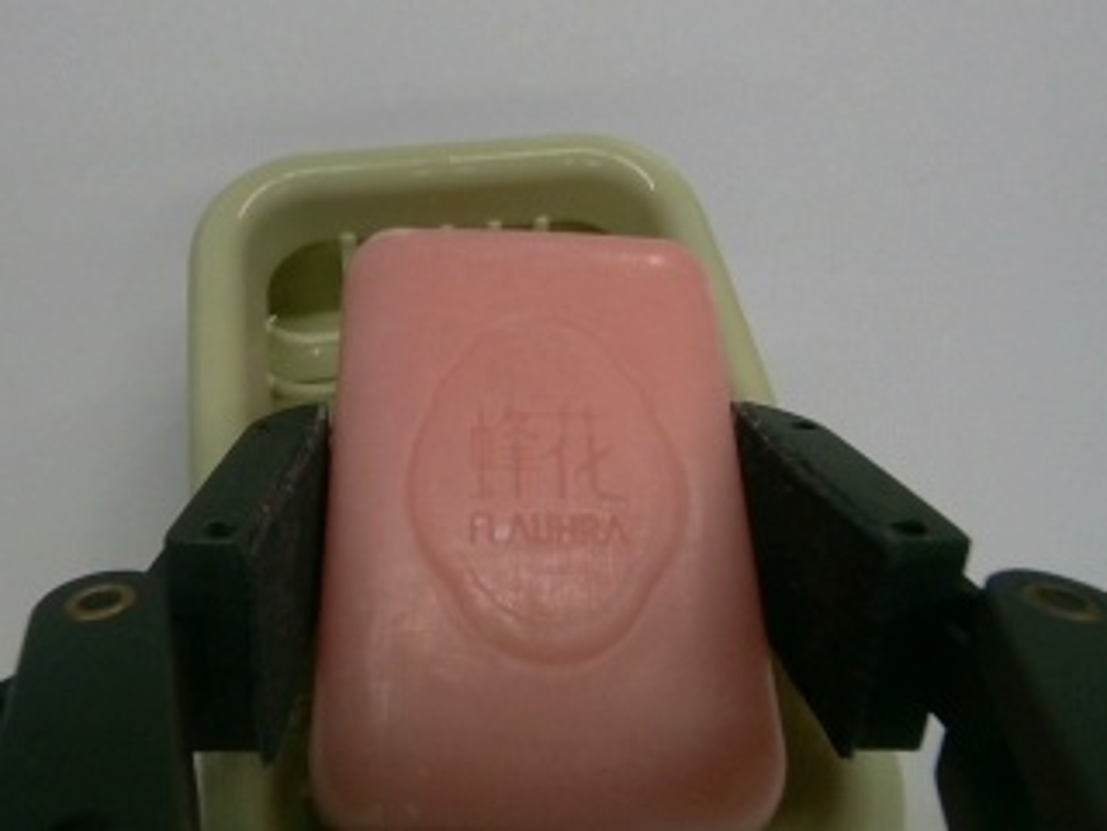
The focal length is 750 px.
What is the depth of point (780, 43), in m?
0.19
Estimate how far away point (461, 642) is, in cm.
7.5
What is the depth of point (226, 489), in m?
0.08
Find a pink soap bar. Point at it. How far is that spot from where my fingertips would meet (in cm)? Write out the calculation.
Where the fingertips would meet: at (514, 465), depth ≈ 11.4 cm
Pink soap bar: at (544, 697), depth ≈ 7.4 cm
Forward = object depth − fingertip depth = 7.4 − 11.4 = -4.0 cm
Right of the fingertips ≈ 0.0 cm
Down from the fingertips ≈ 2.0 cm
Distance = √(forward² + right² + down²) = √((-4.0)² + 0.0² + 2.0²) = 4.5 cm
